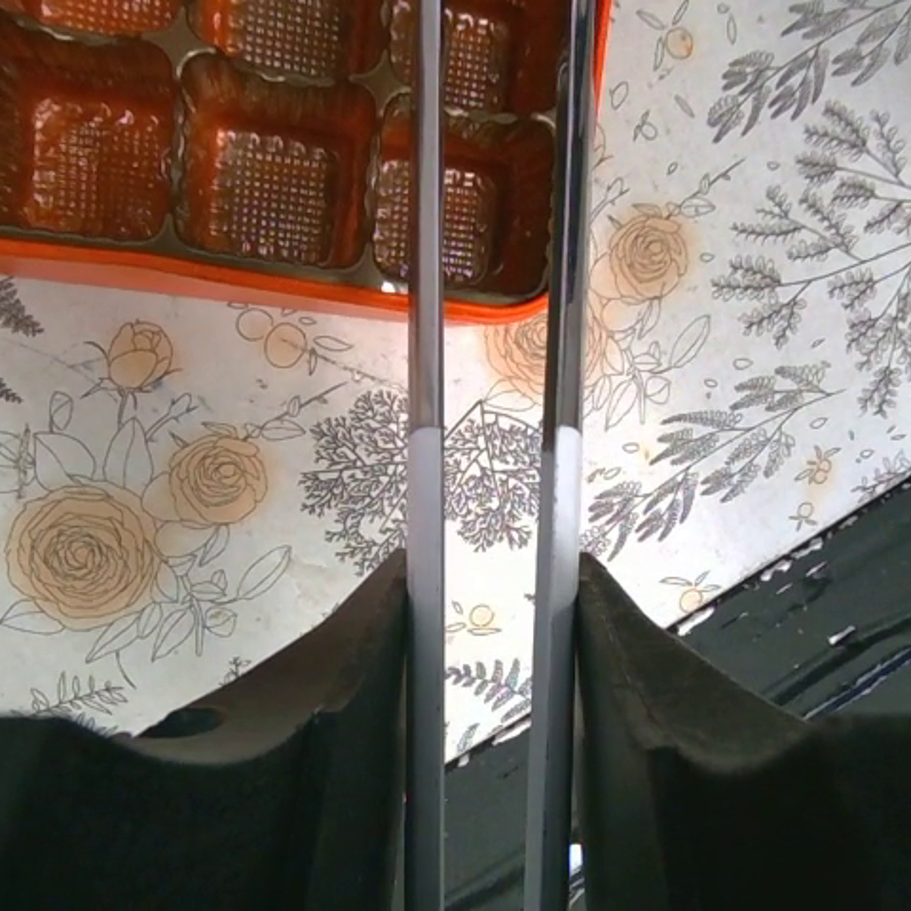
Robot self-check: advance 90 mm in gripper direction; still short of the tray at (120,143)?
yes
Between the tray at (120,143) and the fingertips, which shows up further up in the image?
the tray at (120,143)
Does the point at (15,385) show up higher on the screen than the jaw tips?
yes
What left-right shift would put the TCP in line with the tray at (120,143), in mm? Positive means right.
-99
